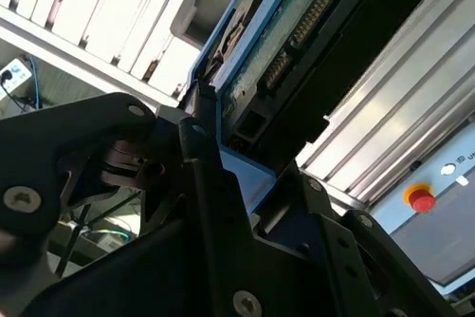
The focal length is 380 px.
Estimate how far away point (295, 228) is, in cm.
11.2
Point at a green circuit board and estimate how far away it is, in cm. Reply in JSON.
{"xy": [304, 0], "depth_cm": 11.7}
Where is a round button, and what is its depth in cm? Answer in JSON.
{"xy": [423, 200], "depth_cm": 47.2}
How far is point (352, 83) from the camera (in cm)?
11.6
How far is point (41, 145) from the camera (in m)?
0.081
